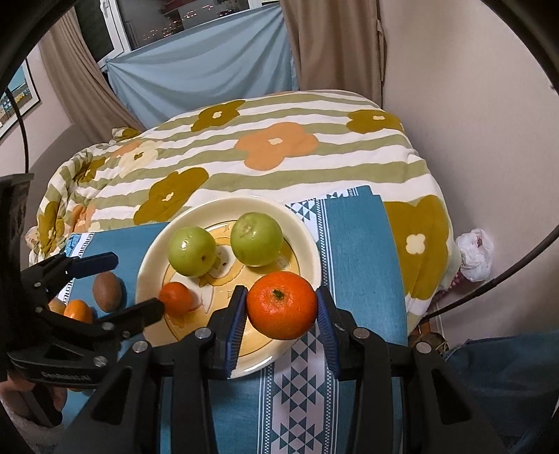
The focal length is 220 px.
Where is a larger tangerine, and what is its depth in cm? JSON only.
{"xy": [282, 306], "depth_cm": 10.1}
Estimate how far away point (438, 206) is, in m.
0.416
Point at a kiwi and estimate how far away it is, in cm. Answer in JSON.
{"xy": [107, 290], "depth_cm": 20.9}
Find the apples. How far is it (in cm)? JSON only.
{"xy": [191, 251], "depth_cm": 19.8}
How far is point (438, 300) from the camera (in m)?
0.681
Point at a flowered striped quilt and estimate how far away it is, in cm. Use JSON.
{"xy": [279, 139], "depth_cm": 69.4}
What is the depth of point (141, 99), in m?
1.067
